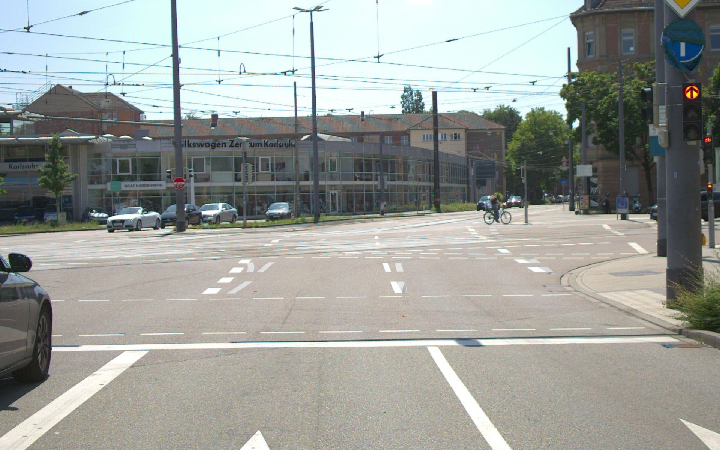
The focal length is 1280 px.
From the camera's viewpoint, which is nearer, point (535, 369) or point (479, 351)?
point (535, 369)

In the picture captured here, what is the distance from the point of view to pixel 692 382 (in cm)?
1114

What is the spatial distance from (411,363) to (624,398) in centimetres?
282

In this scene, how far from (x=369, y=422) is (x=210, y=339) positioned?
575 cm

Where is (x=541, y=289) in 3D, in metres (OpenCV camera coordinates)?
(3.35, 1.25, 23.39)

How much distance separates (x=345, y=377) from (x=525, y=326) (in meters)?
5.26

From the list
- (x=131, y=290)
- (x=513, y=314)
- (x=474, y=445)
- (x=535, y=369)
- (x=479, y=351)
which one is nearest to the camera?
(x=474, y=445)

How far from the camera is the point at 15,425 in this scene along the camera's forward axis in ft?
29.2

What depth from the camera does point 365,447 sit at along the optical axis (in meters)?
8.19

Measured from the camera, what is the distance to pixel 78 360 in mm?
12796

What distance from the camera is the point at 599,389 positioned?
10613 mm

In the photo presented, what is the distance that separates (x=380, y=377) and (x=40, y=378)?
2982mm

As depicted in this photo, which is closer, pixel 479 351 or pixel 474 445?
pixel 474 445

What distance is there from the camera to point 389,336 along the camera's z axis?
1504 cm

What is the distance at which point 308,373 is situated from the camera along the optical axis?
38.4 feet

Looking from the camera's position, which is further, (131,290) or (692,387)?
(131,290)

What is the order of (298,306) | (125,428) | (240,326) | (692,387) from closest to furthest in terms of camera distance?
(125,428) → (692,387) → (240,326) → (298,306)

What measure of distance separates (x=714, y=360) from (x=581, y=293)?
9.50 meters

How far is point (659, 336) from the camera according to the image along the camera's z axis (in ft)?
49.5

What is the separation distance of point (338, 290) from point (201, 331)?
7476 millimetres

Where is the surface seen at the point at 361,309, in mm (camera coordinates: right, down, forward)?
(52, 1301, 18983)

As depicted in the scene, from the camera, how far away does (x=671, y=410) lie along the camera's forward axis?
9616mm

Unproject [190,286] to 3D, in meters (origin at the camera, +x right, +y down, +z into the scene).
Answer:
(-3.16, 1.24, 24.24)
